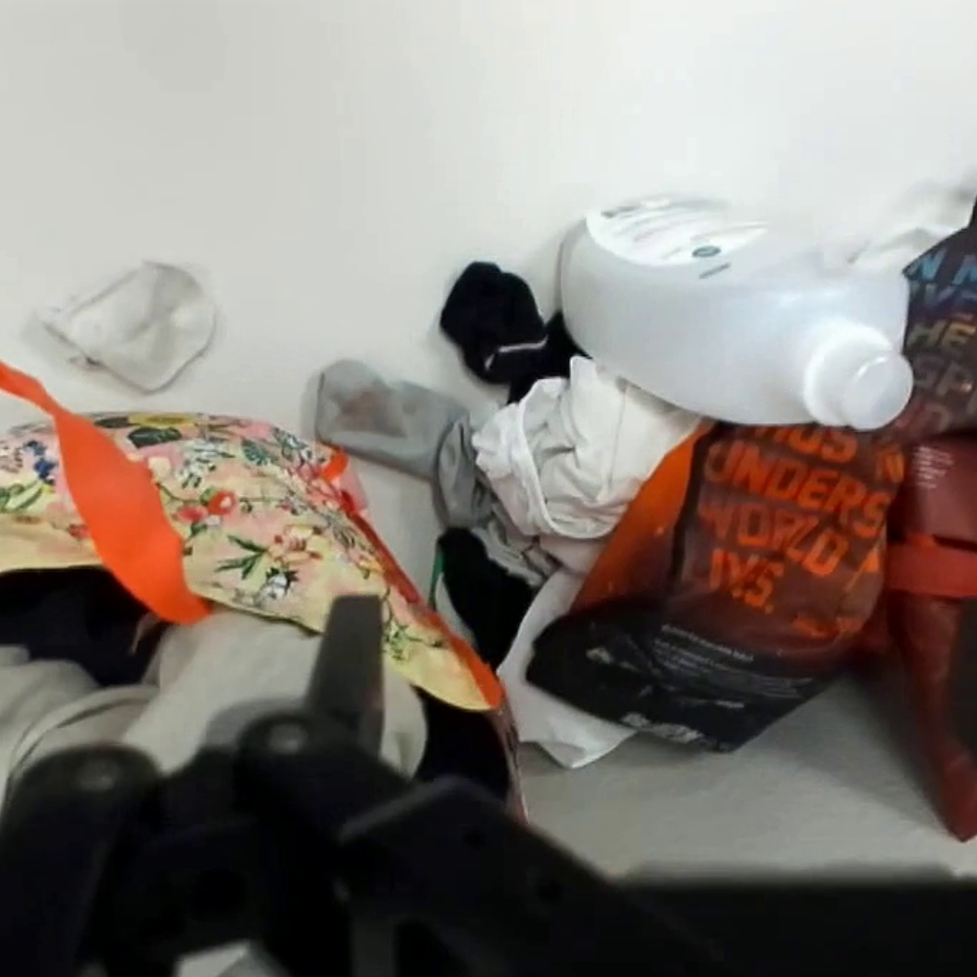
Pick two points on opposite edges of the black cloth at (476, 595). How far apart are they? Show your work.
Physical span ≈ 8.2 cm
Endpoints: (441, 563), (517, 632)
Span in the image = √((517 − 441)² + (632 − 563)²) = 103 px
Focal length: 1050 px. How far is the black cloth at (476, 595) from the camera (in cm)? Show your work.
Depth = focal length × physical span / span in the image = 1050 × 8.2 / 103 = 83.6 cm
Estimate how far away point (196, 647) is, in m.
0.423
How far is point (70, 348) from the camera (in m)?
0.690
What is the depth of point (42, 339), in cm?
69.9
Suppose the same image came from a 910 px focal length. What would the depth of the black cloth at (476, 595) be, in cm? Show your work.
Depth = focal length × physical span / span in the image = 910 × 8.2 / 103 = 72.4 cm
